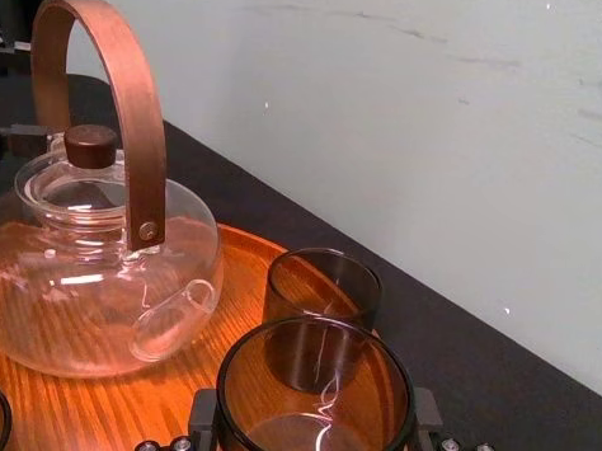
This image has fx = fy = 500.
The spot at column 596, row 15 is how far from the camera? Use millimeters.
That's 291 mm.
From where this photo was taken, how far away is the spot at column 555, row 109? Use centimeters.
Approximately 31.8 cm.
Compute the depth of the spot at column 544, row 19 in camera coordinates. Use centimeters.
Looks like 31.2 cm.
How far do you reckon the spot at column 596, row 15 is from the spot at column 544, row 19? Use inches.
I'd say 1.1 in.
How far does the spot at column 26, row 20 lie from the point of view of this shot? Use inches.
It's roughly 34.6 in from the lens.
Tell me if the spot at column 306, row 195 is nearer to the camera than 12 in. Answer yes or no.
no
